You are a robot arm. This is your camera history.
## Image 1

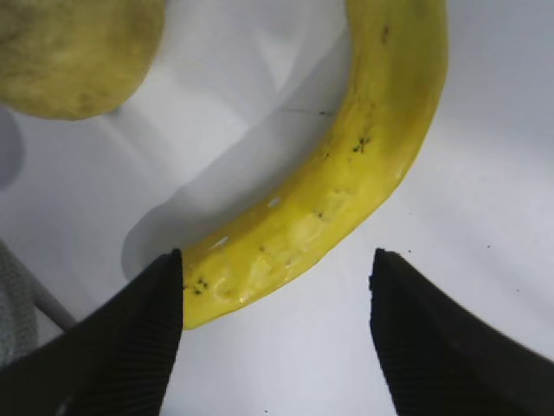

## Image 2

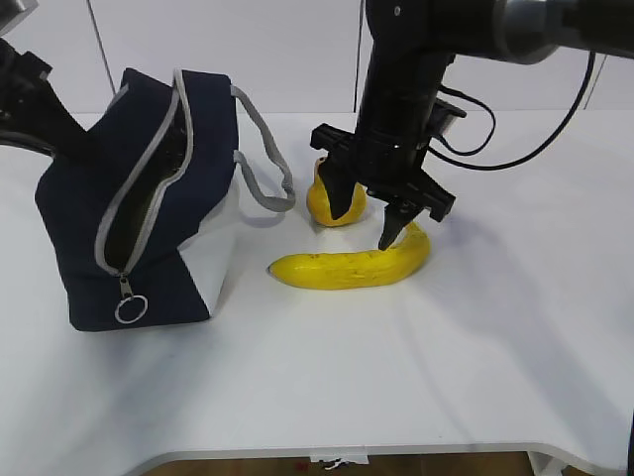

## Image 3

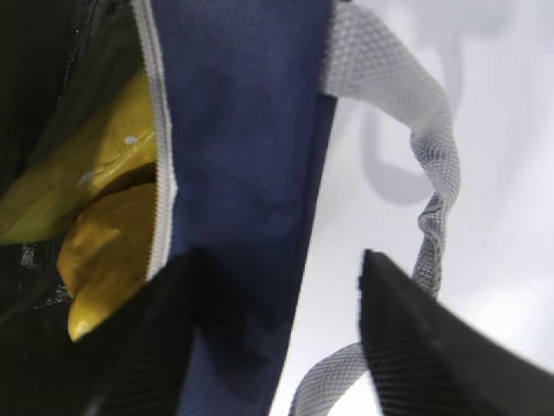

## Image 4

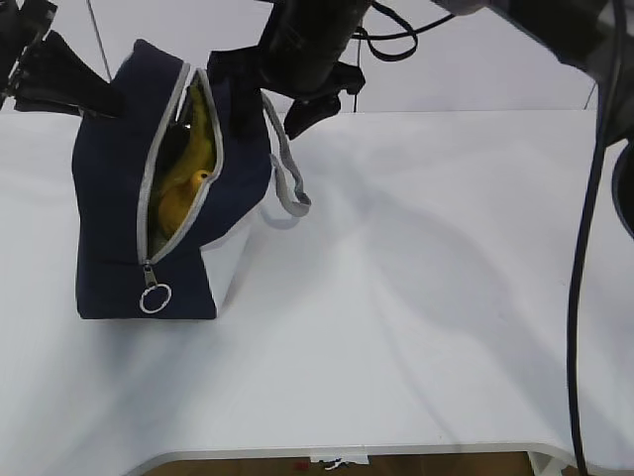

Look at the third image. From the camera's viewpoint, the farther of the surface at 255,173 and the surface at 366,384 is the surface at 366,384.
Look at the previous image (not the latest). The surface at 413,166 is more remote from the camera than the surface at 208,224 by 16 centimeters.
